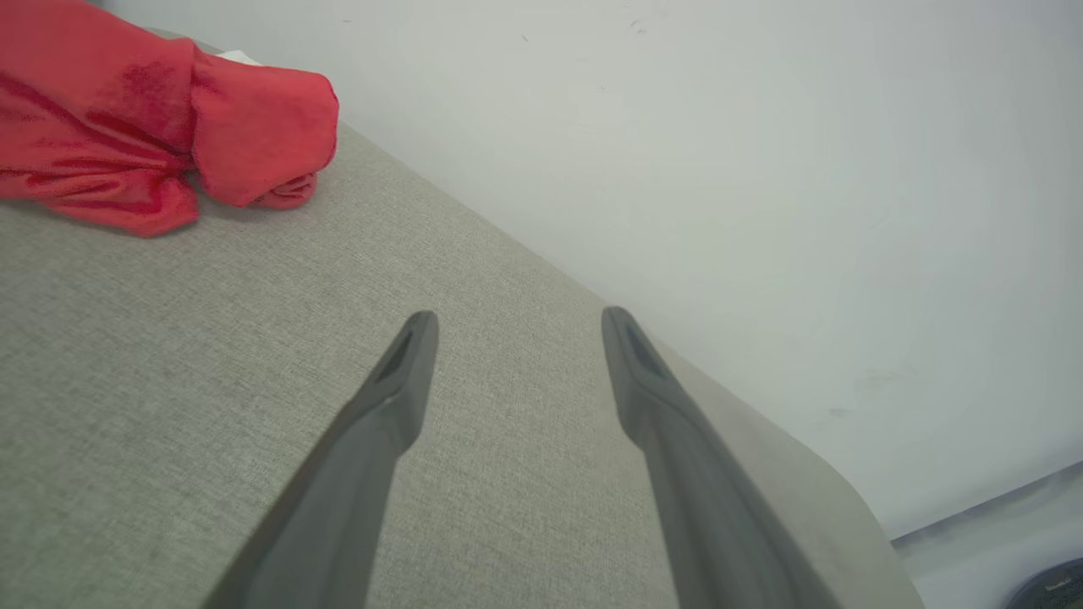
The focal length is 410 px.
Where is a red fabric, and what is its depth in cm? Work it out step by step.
Location: (129, 111)
Edges: (125, 229), (177, 40)
Apparent size = √((177 − 125)² + (229 − 40)²) = 196 px
Physical size ≈ 9.5 cm
Depth = focal length × physical size ÷ apparent size = 410 × 9.5 ÷ 196 = 19.9 cm
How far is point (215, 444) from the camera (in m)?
0.167
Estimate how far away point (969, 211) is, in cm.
57.4
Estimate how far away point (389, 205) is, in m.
0.359
